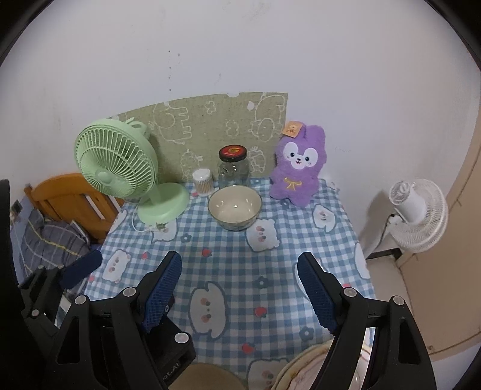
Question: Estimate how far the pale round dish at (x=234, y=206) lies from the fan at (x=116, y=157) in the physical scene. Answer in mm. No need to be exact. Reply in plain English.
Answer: About 303 mm.

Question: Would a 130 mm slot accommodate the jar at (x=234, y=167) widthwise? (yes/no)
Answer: Yes

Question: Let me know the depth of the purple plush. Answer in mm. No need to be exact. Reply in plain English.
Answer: Roughly 438 mm.

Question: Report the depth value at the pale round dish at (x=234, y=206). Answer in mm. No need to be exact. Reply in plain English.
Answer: 472 mm.

